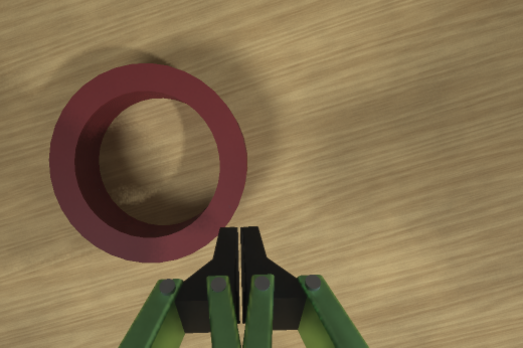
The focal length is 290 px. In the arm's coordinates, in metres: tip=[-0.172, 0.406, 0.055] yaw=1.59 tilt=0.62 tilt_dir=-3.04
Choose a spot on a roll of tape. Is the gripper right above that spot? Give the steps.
Roll of tape: at (85, 177)
Spot straight below the gripper: (244, 210)
Offset right in the picture ≈ -0.087 m
Offset up in the picture ≈ 0.023 m
Picture right, in the arm's axes = (cos(yaw), sin(yaw)) = (cos(1.59), sin(1.59)) = (-0.019, 1.000)
Picture up, in the arm's axes = (-sin(yaw), cos(yaw)) = (-1.000, -0.019)
Move = offset right × picture right + offset up × picture up = -0.087 × (-0.019, 1.000) + 0.023 × (-1.000, -0.019) = (-0.021, -0.087) m
New position = tip + move = (-0.172, 0.406) + (-0.021, -0.087) = (-0.193, 0.319) m
Length of the move = √((-0.021)² + (-0.087)²) = 0.089 m
Lined up (within 0.02 m)? 0.089 ≥ 0.02, so no
